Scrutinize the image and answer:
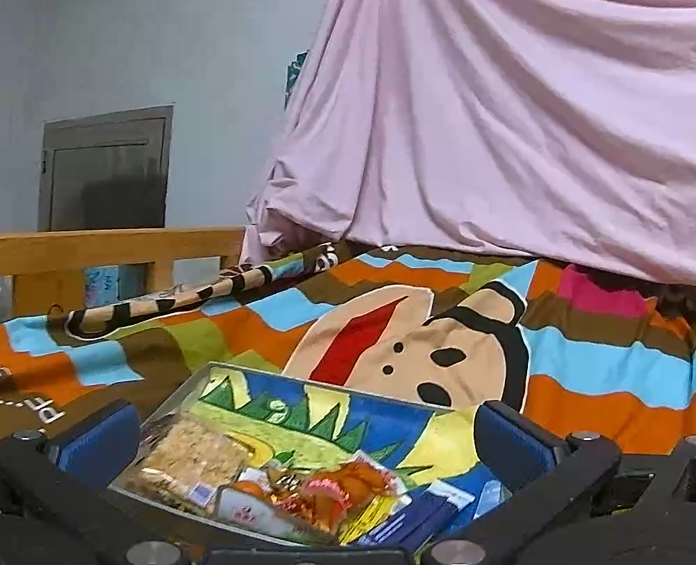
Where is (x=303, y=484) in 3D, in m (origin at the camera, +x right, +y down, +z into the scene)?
(-0.034, 0.165, 0.402)

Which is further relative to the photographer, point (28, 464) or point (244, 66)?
point (244, 66)

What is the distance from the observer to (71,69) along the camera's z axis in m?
1.95

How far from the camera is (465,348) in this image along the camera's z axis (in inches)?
26.77

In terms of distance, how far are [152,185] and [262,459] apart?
4.749 ft

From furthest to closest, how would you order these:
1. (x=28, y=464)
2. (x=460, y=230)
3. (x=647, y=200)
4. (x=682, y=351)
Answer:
(x=460, y=230), (x=647, y=200), (x=682, y=351), (x=28, y=464)

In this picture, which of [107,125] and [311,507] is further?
[107,125]

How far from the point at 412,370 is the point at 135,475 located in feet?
1.24

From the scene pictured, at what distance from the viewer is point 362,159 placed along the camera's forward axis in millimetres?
1091

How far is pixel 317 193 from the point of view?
3.410 ft

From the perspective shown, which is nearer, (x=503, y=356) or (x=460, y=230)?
(x=503, y=356)

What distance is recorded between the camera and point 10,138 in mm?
2061

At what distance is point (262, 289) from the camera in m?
0.91

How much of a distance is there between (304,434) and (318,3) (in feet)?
4.03

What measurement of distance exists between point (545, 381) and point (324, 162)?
66.4cm

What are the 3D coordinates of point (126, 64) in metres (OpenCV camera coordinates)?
(-0.846, -0.850, 1.752)

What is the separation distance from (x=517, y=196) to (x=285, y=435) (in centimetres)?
57.4

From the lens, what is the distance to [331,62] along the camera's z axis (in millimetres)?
1118

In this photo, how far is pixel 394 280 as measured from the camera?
825 millimetres

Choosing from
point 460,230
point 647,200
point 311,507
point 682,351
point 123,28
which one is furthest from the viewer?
point 123,28

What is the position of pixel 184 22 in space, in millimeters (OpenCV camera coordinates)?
(-557, -911, 1587)

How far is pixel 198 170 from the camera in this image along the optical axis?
1594mm

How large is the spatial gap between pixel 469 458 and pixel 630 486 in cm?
48.4
